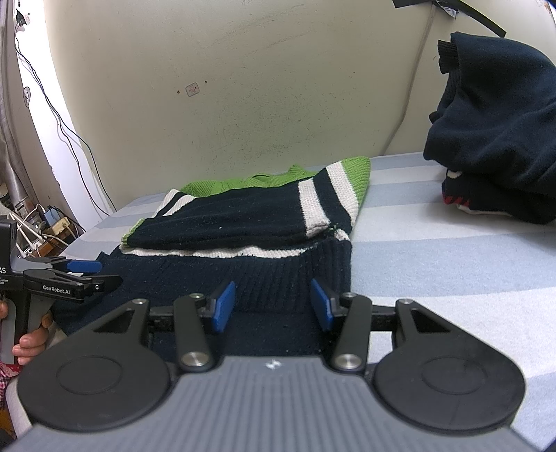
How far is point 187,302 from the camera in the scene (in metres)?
0.09

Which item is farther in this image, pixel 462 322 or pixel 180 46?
pixel 180 46

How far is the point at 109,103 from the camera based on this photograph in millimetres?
489

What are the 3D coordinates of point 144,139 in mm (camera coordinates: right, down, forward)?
(-321, -211, 513)

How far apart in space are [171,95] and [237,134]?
170 millimetres

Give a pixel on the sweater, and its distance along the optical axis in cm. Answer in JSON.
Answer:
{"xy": [250, 216], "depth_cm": 26.1}

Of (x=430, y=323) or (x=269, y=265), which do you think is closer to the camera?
(x=430, y=323)

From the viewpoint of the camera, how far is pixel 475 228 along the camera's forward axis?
18.3 centimetres

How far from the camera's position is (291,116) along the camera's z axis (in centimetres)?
36.2

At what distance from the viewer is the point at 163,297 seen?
0.19 metres

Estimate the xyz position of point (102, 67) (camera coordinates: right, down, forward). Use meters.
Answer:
(-0.453, -0.410, 0.433)

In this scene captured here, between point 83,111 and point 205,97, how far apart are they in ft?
1.64

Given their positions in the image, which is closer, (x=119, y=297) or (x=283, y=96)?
(x=119, y=297)

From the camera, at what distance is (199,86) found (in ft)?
1.28

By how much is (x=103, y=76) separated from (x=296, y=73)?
1.694 feet

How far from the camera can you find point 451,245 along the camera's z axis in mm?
180

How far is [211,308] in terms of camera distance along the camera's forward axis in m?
0.09

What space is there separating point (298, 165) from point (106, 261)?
1.025 ft

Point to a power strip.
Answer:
(58, 227)
